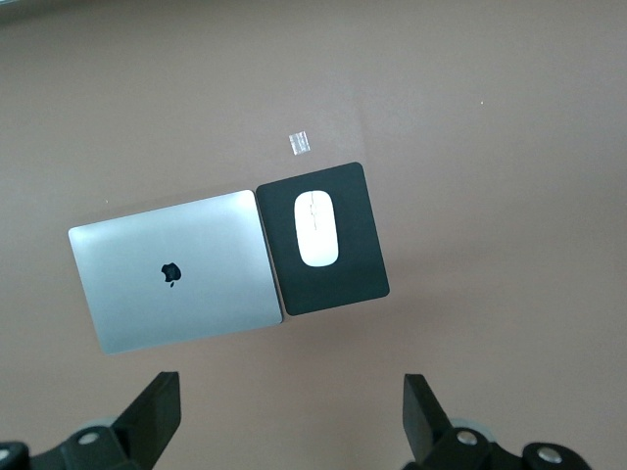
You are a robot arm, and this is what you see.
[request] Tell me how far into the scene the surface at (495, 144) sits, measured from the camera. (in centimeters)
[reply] 54.2 cm
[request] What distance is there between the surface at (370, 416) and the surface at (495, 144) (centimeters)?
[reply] 45.8 cm
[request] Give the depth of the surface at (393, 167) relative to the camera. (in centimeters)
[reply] 55.5 cm
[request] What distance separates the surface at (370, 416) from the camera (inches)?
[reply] 23.8 in
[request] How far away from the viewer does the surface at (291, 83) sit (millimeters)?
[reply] 549 mm
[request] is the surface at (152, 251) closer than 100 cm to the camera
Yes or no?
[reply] yes
